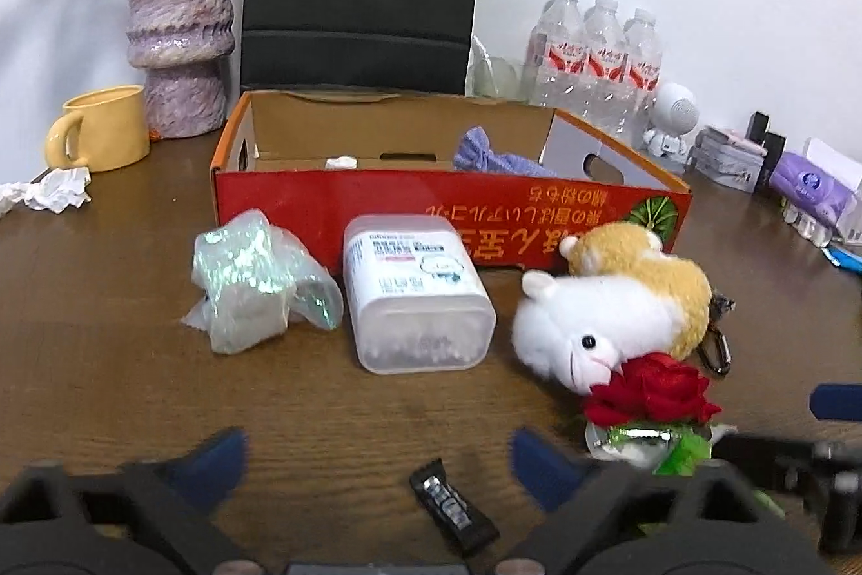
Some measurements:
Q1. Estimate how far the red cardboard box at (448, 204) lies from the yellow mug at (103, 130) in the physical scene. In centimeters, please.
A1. 36.8 cm

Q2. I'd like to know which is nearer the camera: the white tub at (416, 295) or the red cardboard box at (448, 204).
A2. the white tub

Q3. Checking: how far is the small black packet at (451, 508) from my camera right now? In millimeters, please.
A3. 165 mm

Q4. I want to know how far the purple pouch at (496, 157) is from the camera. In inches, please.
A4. 14.9 in

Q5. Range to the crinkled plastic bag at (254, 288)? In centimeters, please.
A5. 20.6 cm

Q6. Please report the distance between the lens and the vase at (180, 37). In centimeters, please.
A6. 43.6 cm

